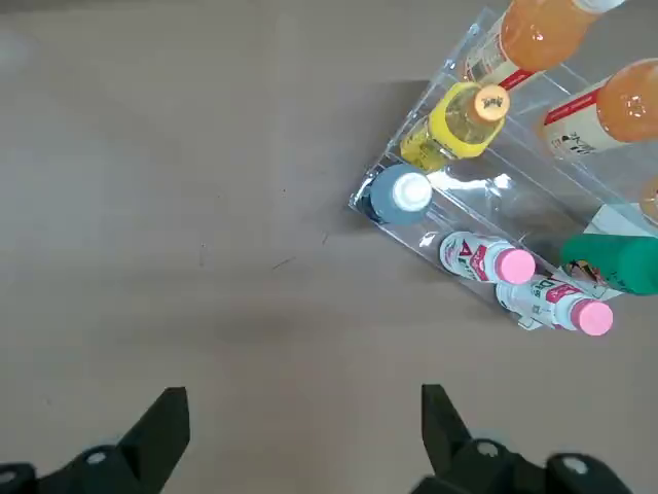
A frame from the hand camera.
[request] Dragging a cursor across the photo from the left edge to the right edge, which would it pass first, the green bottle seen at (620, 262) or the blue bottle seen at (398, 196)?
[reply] The blue bottle.
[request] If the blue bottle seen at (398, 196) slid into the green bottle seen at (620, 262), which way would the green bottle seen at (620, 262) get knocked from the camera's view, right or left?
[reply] Right.
